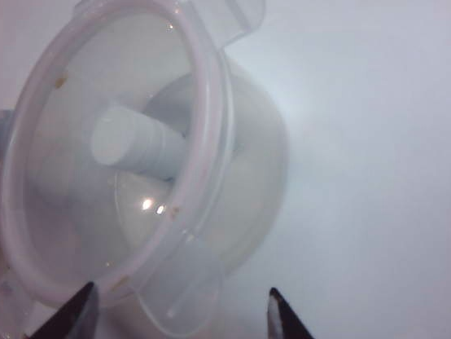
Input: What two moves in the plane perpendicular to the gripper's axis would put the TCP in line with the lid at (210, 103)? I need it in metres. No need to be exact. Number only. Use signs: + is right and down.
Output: [0.01, -0.02]
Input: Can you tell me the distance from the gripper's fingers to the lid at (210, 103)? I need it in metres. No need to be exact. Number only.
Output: 0.07
